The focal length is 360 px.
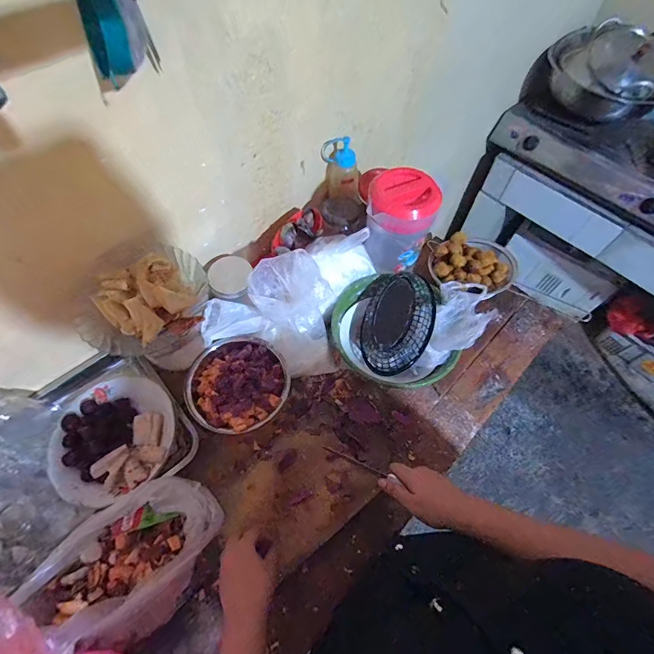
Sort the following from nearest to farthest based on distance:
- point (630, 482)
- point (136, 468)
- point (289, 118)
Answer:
point (136, 468) < point (289, 118) < point (630, 482)

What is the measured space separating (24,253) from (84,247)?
0.075 meters

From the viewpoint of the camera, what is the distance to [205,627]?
1.695 ft

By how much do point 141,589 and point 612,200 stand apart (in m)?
1.590

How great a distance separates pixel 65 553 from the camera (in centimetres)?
48.3

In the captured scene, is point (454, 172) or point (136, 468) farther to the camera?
point (454, 172)

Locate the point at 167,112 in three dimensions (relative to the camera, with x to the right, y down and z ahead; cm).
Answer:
(-22.9, -30.7, 50.8)

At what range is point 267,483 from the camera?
0.594m

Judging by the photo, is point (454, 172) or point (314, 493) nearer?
point (314, 493)

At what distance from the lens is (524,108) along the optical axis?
128.1 centimetres

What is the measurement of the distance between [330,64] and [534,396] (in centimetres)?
142.1

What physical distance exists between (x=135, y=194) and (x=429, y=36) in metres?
0.744

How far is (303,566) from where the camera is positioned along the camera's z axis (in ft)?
1.794

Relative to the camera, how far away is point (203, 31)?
477 mm

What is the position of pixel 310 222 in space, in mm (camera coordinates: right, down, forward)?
(-34, -222, 755)

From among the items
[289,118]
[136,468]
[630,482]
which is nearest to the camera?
[136,468]

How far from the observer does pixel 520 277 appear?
1710mm

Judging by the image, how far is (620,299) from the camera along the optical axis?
58.61 inches

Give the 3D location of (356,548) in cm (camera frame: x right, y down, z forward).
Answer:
(4.7, 34.8, 55.7)

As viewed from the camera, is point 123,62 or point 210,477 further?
point 210,477

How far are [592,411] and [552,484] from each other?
14.79 inches

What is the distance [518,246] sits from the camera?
1.593 meters

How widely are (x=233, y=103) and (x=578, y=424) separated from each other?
1.651m
